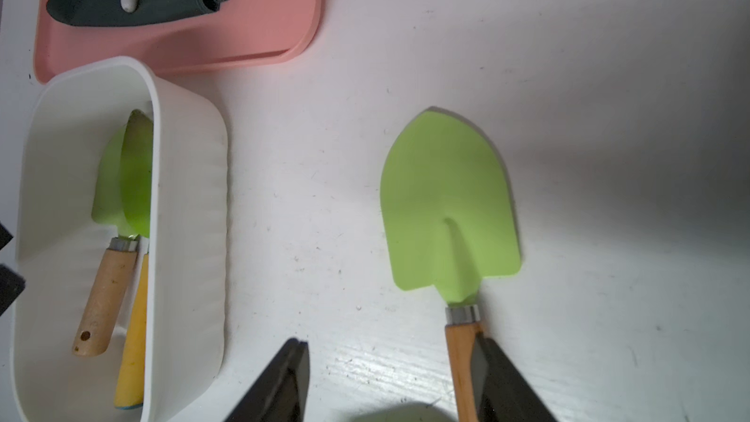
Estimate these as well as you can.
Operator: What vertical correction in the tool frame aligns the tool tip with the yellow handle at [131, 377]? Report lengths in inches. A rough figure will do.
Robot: down 5 in
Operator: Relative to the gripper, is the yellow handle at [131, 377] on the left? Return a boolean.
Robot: true
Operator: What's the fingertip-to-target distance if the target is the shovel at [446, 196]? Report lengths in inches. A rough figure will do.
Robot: 4 in
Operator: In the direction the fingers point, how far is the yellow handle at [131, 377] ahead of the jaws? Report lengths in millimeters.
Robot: 78 mm
